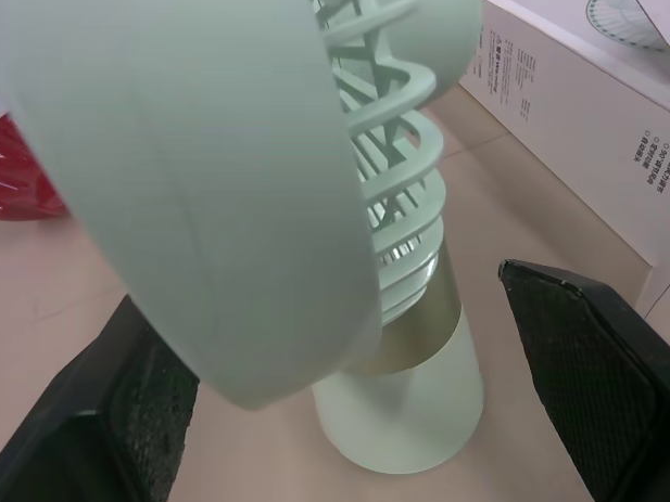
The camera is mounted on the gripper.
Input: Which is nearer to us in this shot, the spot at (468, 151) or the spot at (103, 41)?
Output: spot at (103, 41)
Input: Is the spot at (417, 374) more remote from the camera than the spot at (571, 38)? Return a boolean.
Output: False
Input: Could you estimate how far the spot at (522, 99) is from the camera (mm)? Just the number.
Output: 275
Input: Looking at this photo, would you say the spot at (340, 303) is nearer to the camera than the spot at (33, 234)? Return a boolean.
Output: True
